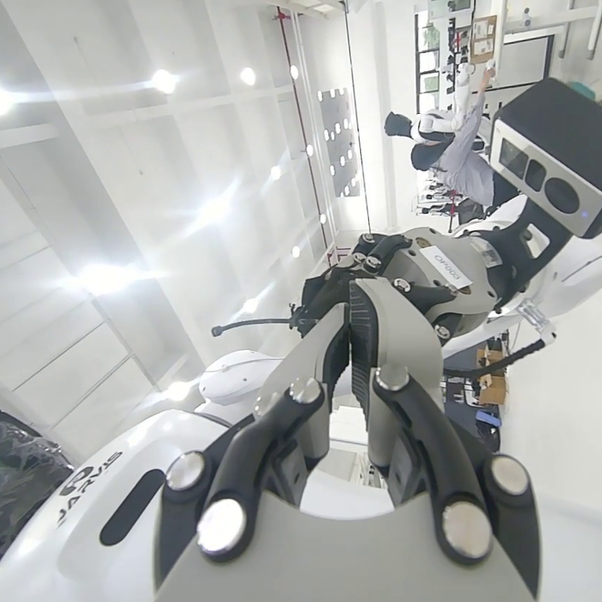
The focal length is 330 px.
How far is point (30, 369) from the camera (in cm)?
354.5
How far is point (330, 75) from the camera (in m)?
6.318
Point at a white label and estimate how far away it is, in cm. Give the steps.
Pixel: (439, 260)
Edges: (427, 247), (465, 287)
Size in the image = √((465 - 427)² + (287 - 247)²) = 55 px
Real size ≈ 3.5 cm
Depth = focal length · real size / size in the image = 330 · 3.5 / 55 = 21.0 cm
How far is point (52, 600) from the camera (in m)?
0.263
